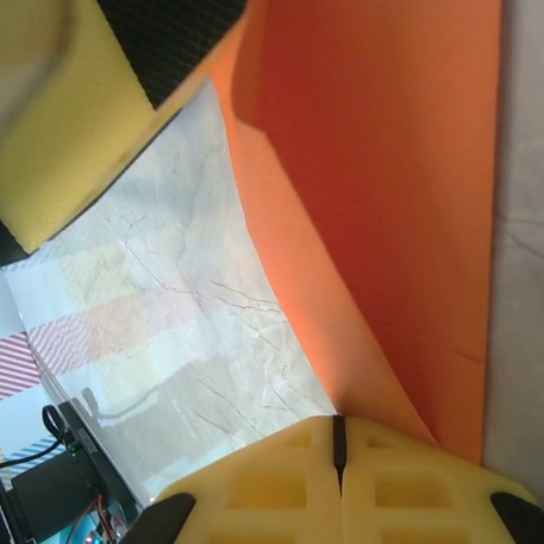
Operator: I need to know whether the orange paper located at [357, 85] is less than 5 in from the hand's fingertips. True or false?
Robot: true
